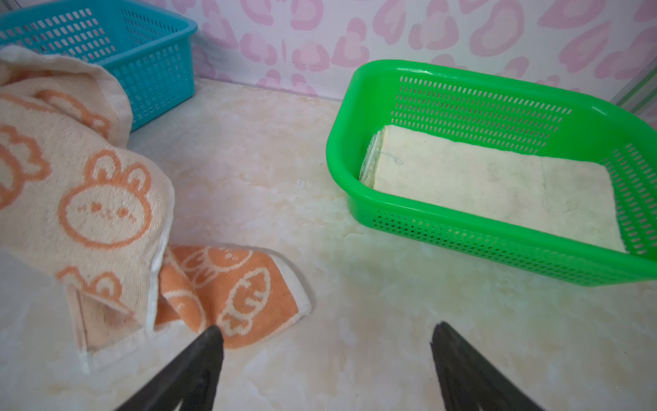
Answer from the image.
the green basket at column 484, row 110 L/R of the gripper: right
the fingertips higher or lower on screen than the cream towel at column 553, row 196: lower
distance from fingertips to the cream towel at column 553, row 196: 31 cm
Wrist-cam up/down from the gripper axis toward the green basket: up
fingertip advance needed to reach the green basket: 31 cm
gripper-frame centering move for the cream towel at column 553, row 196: right by 26 cm, down by 2 cm
